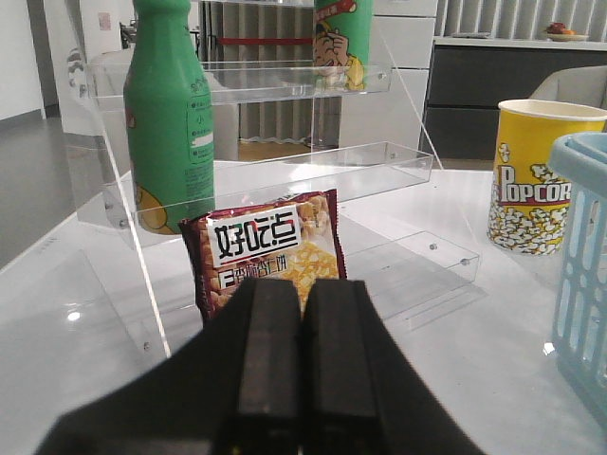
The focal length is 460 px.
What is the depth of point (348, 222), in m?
0.67
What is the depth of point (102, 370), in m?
0.38
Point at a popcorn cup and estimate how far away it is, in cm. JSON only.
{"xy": [529, 196], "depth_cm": 55.8}
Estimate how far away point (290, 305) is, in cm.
10.1
